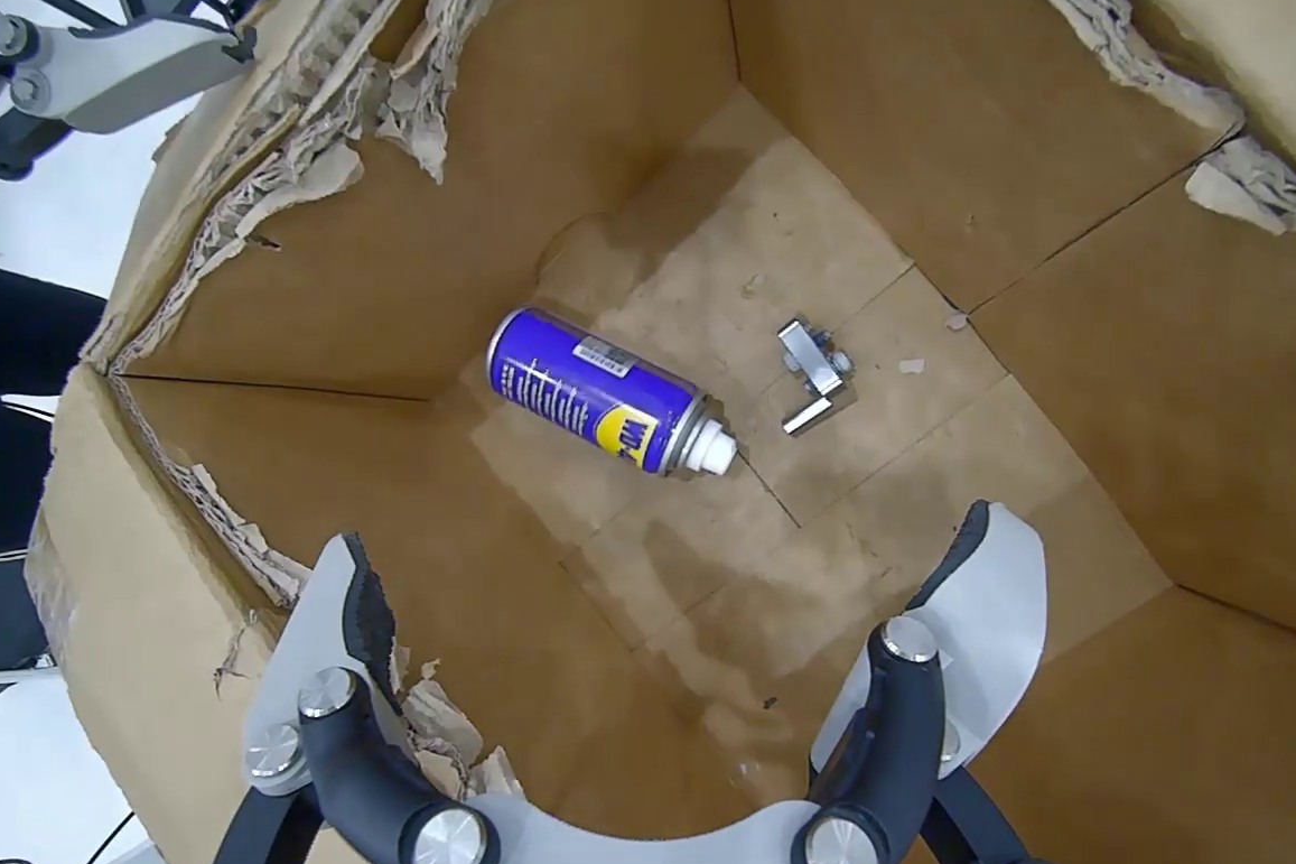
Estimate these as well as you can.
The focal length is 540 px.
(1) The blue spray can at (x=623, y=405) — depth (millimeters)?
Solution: 232 mm.
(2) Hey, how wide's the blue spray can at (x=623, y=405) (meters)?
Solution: 0.043 m.
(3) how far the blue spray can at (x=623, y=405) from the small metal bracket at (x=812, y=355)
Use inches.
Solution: 3.3 in.
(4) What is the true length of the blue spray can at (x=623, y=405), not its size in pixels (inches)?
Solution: 4.9 in.
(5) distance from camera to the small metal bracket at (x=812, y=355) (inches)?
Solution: 9.1 in.
